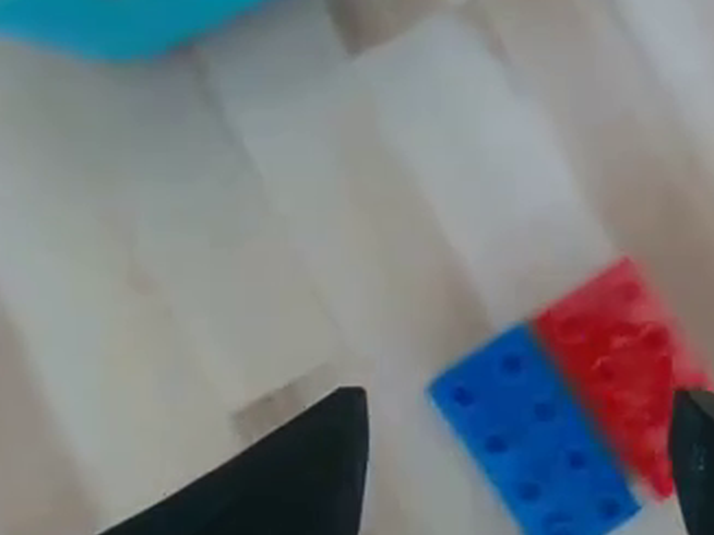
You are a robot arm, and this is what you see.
Distance from the spot at pixel (348, 55) to the blue block located at (533, 450)?
13 centimetres
Of the blue block located at (533, 450) and the spot at pixel (426, 195), is the latter farther from the camera? Reply YES or NO.
YES
What distance separates the red block located at (621, 363) from the camera?
19 centimetres
